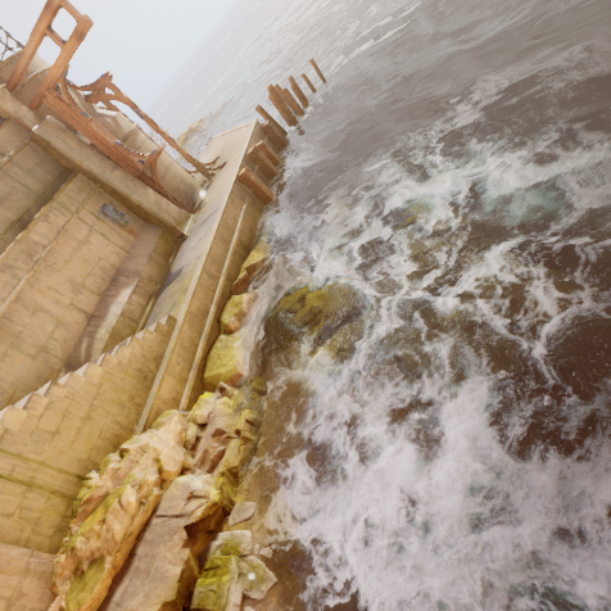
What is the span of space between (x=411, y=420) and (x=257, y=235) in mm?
9756

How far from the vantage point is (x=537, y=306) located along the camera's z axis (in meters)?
5.98

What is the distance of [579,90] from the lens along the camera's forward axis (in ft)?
29.5

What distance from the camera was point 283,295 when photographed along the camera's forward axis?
1270 cm

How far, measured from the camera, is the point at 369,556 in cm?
560

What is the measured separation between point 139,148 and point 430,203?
11338 mm

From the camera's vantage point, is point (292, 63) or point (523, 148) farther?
point (292, 63)

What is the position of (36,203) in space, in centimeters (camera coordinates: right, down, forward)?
(-772, -290, 1198)

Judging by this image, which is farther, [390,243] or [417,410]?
[390,243]

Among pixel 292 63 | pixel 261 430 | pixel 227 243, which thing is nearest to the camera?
pixel 261 430

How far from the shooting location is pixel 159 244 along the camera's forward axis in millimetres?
14109

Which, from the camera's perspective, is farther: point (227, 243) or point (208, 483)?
point (227, 243)

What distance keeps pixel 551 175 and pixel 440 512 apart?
6.27 metres

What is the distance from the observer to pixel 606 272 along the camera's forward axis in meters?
6.00

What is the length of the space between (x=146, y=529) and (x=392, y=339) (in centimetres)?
550

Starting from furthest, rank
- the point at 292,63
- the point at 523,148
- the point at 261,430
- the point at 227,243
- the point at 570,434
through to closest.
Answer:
1. the point at 292,63
2. the point at 227,243
3. the point at 523,148
4. the point at 261,430
5. the point at 570,434

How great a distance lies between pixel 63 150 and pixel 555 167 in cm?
1337

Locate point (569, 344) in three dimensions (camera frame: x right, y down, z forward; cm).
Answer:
(356, 54, 551)

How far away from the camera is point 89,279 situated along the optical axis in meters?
12.0

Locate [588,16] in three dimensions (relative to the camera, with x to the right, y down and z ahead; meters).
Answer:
(6.92, -7.05, 10.32)

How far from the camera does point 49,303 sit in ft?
35.5

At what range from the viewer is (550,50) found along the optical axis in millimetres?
10574

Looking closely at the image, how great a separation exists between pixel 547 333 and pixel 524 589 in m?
3.18
